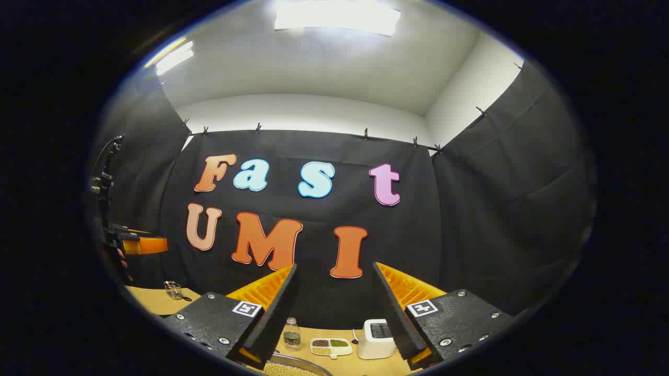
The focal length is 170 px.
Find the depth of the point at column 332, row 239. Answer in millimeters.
723 mm
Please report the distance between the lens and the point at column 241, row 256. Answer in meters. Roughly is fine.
0.69 m
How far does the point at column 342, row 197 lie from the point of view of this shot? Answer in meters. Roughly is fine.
0.77 m
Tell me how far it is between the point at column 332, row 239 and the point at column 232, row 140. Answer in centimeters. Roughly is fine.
87 cm
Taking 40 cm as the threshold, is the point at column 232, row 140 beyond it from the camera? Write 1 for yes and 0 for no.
1
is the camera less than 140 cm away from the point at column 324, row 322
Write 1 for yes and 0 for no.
1
